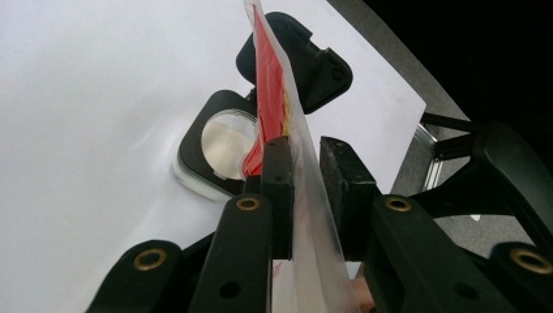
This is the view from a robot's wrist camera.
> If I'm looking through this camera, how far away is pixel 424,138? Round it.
151 cm
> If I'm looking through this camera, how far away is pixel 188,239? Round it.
27 cm
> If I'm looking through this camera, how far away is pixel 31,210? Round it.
22 cm
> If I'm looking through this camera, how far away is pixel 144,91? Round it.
28 cm
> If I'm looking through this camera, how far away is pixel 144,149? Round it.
27 cm
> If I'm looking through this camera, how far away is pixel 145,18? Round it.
29 cm
